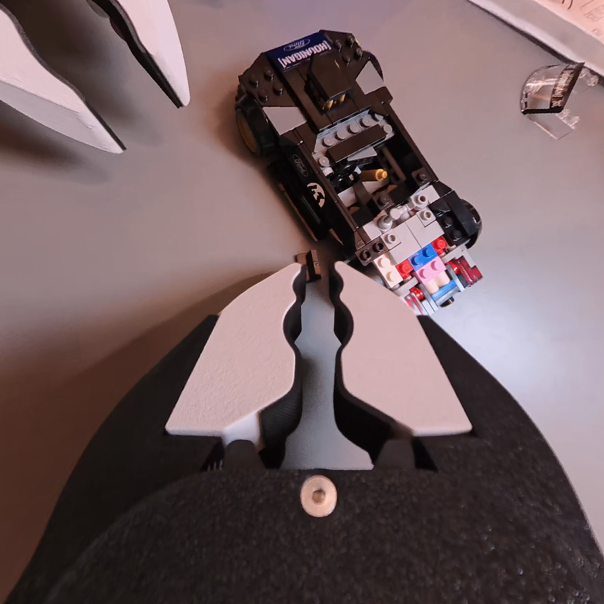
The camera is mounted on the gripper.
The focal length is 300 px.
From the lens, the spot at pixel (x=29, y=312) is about 14 centimeters away.
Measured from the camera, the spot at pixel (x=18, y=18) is 15 centimeters away.
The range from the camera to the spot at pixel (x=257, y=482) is 5 centimeters.
